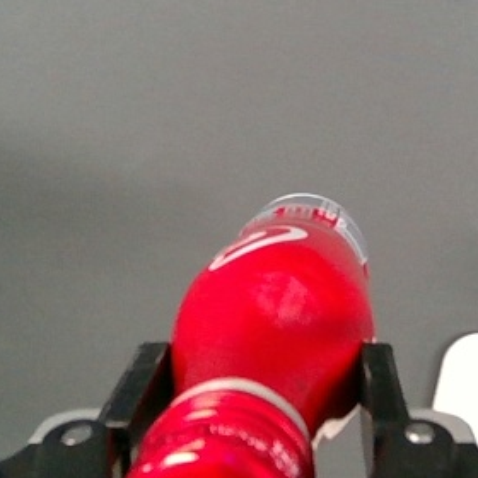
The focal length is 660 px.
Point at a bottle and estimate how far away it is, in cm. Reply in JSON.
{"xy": [273, 328], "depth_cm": 14.0}
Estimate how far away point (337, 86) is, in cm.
55.6
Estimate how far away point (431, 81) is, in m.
0.554
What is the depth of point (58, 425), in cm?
11.2
